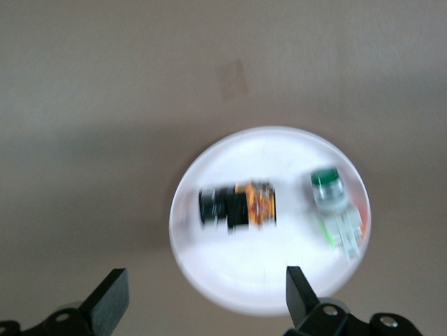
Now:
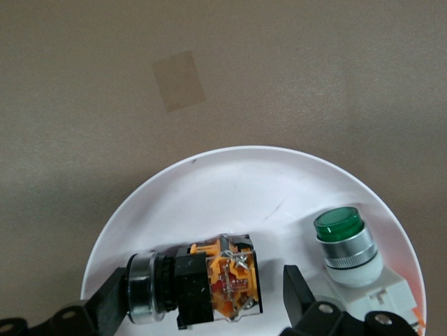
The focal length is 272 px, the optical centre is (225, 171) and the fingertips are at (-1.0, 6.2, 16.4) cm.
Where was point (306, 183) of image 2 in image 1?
[307, 151]
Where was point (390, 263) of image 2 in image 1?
[351, 200]
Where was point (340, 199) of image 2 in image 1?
[327, 162]
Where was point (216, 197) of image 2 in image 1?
[251, 157]
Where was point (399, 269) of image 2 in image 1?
[356, 204]
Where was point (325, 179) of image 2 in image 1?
[319, 150]
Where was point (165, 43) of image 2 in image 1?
[224, 54]
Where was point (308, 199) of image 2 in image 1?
[307, 161]
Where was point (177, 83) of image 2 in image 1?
[231, 81]
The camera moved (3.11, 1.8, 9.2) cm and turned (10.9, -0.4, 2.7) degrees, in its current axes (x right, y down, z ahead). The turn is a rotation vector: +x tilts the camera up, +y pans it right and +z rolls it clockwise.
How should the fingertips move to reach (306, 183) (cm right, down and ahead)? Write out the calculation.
Same point in image 1: (307, 151)
Lens distortion: small
With the camera's turn undone = (307, 151) rotated by (-10.9, 0.4, -2.7) degrees = (309, 199)
Parallax in y = 199 - 183 = 16 px
Pixels from centre = 199 - 171 = 28 px
Depth = (focal length * move down - pixels from centre * move ahead) / parallax = (272 * 1.8 - 28 * 9.2) / 16 = (489.6 - 257.6) / 16 = 232 / 16 = 14.5 cm
Right of the camera = (x - centre x) * depth / focal length = (306 - 225) * 14.5 / 272 = 4.3 cm
Down from the camera = (y - centre y) * depth / focal length = (183 - 171) * 14.5 / 272 = 0.6 cm
Offset = (right, down, depth) - fingertips = (4.3, 0.6, 14.5) - (-1.0, 6.2, 16.4) = (5.3, -5.6, -1.9) cm
Between the fingers? no
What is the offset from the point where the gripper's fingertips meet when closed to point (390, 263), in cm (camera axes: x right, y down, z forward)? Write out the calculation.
Same point in image 1: (351, 200)
Lens distortion: small
With the camera's turn undone = (351, 200) rotated by (-10.9, 0.4, -2.7) degrees = (361, 248)
Parallax in x = 361 - 390 = -29 px
Pixels from centre = 361 - 225 = 136 px
Depth = (focal length * move right - pixels from centre * move ahead) / parallax = (272 * 3.11 - 136 * 9.2) / (-29) = (845.92 - 1251.2) / (-29) = -405.28 / (-29) = 14.0 cm
Right of the camera = (x - centre x) * depth / focal length = (390 - 225) * 14.0 / 272 = 8.5 cm
Down from the camera = (y - centre y) * depth / focal length = (263 - 171) * 14.0 / 272 = 4.7 cm
Offset = (right, down, depth) - fingertips = (8.5, 4.7, 14.0) - (-1.0, 6.2, 16.4) = (9.5, -1.5, -2.4) cm
Between the fingers? no
